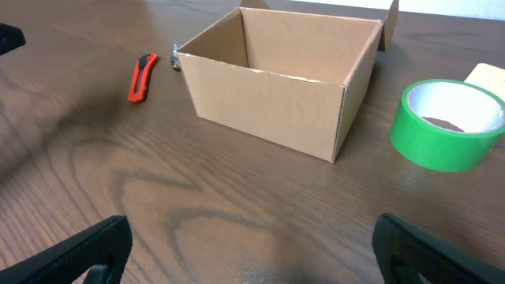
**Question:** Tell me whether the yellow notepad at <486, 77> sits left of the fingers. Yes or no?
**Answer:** no

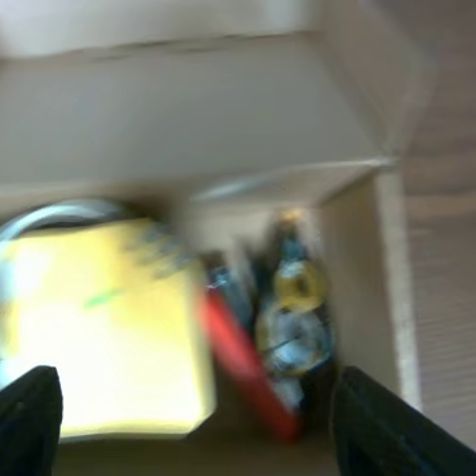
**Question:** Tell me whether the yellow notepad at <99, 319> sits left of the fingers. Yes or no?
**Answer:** yes

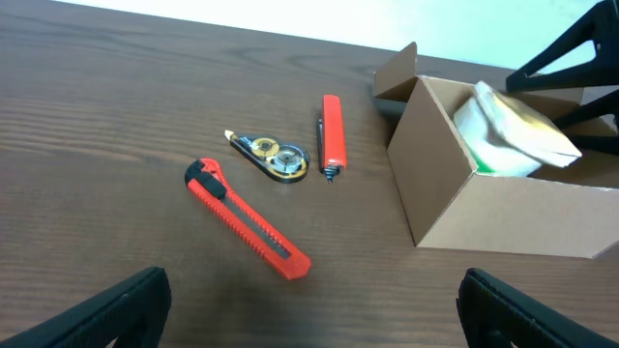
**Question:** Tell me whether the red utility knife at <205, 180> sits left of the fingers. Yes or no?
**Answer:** yes

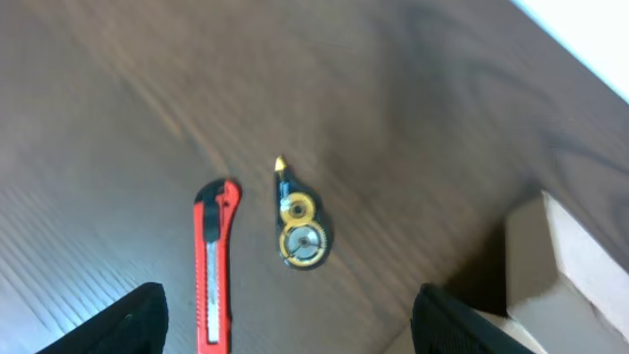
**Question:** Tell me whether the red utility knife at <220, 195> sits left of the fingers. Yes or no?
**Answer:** yes

